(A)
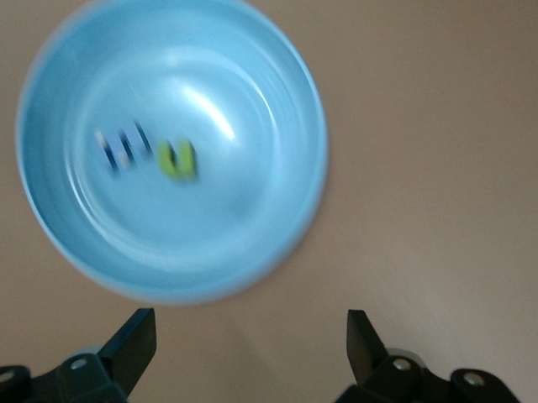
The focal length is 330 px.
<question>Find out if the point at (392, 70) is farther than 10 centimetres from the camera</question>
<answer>yes</answer>
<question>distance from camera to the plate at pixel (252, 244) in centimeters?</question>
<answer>21.9 centimetres</answer>
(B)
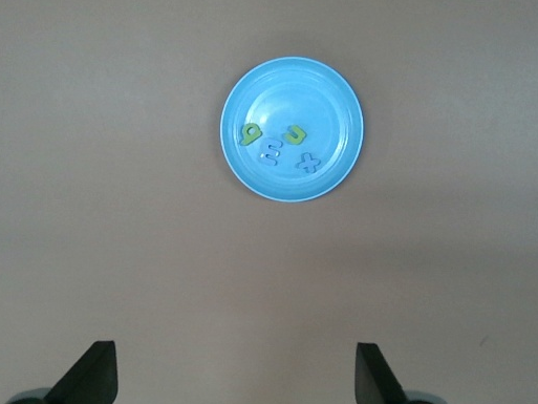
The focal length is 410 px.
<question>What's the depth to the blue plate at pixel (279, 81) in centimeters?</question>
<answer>57.6 centimetres</answer>
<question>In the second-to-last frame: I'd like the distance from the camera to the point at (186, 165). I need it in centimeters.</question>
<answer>22.2 centimetres</answer>
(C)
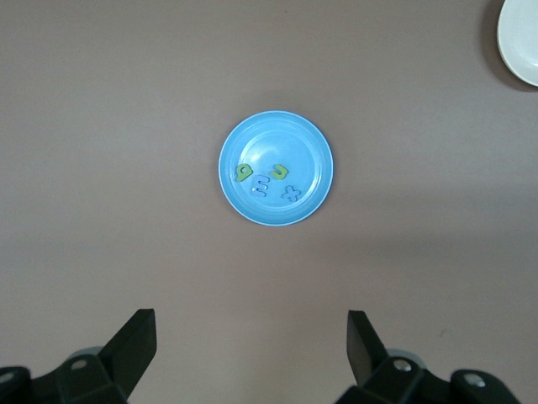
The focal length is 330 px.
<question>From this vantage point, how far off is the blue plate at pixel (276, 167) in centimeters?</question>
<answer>58.4 centimetres</answer>
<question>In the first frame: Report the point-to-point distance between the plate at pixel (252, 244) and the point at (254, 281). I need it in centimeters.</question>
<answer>3.2 centimetres</answer>
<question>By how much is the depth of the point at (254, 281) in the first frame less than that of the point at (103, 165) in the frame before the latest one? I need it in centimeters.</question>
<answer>37.8 centimetres</answer>
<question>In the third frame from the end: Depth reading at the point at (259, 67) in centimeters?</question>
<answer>21.6 centimetres</answer>
